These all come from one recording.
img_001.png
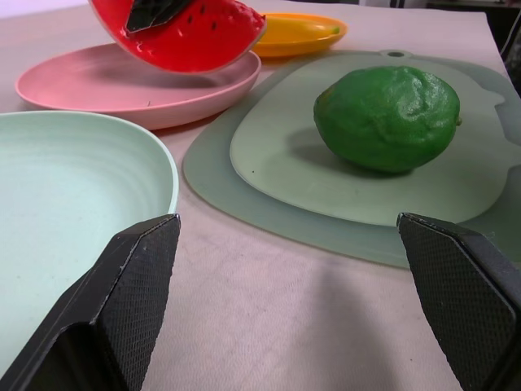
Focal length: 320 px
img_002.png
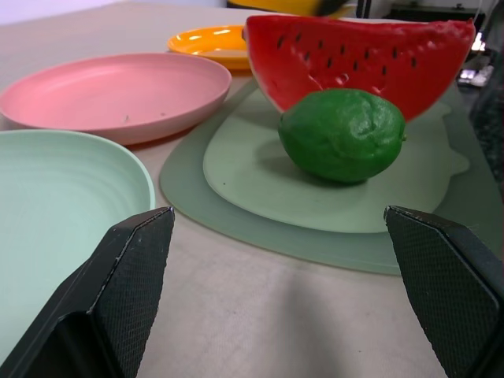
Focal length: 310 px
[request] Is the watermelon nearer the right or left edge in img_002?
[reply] Right
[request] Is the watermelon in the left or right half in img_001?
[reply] Left
